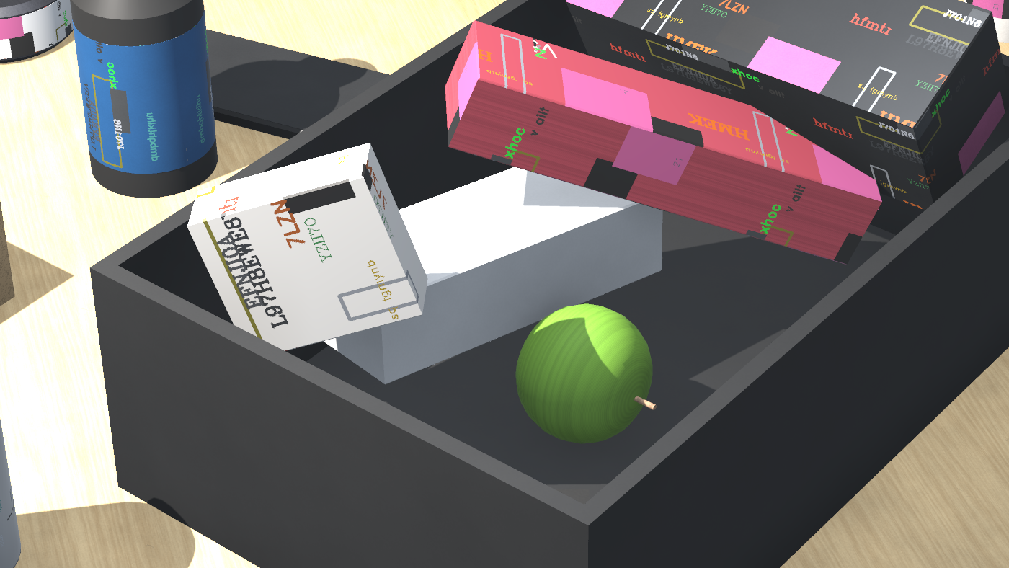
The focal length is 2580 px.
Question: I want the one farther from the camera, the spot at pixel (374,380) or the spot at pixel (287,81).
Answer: spot at pixel (287,81)

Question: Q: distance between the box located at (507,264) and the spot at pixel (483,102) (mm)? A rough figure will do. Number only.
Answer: 71

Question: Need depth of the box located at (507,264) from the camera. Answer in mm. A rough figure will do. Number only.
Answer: 1129

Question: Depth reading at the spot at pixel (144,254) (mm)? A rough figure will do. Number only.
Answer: 1086

